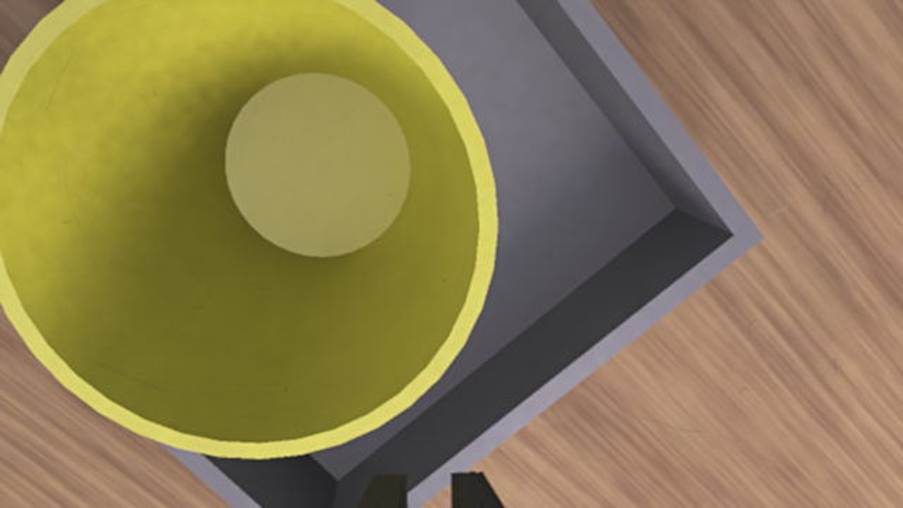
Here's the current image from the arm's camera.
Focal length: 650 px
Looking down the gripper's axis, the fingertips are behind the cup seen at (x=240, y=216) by 10.6 cm.
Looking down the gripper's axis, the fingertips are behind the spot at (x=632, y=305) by 7.8 cm.
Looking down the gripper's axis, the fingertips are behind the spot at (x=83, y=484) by 11.3 cm.
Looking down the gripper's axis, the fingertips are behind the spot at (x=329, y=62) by 8.8 cm.
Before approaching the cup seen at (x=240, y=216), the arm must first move 5.4 cm to the left and 2.0 cm up.
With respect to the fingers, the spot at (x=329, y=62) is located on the left.
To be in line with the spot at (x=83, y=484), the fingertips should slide 11.6 cm to the left.
